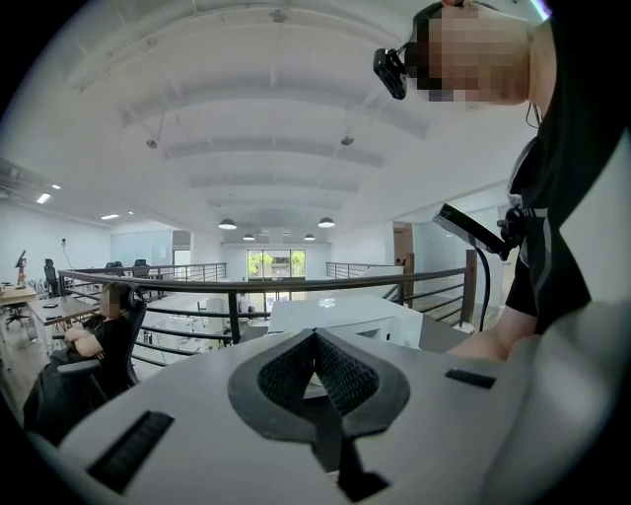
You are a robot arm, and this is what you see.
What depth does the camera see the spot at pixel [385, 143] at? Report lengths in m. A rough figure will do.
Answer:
around 3.1 m
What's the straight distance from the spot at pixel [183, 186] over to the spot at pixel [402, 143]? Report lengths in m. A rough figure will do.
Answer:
around 6.7 m
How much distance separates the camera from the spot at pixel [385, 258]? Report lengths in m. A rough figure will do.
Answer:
around 4.7 m
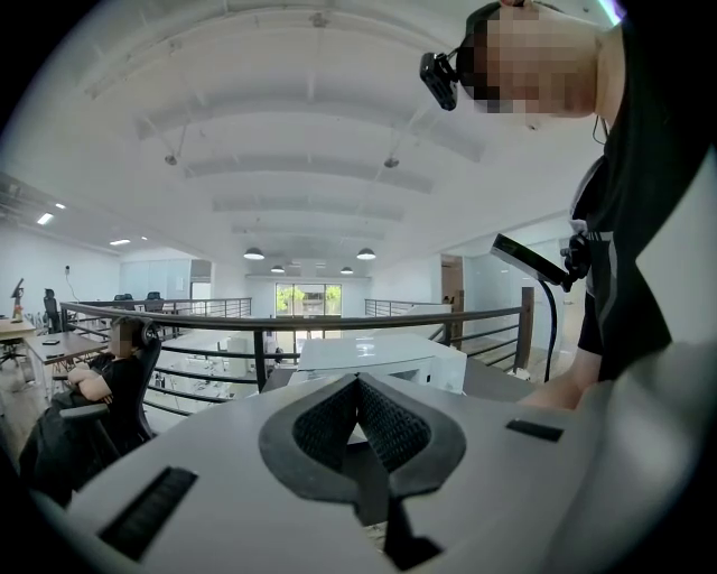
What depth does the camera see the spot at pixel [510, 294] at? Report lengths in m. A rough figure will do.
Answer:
around 3.9 m
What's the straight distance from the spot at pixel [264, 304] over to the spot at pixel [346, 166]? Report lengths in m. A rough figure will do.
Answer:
around 6.6 m
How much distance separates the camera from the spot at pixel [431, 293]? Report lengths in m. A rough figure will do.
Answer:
around 4.8 m
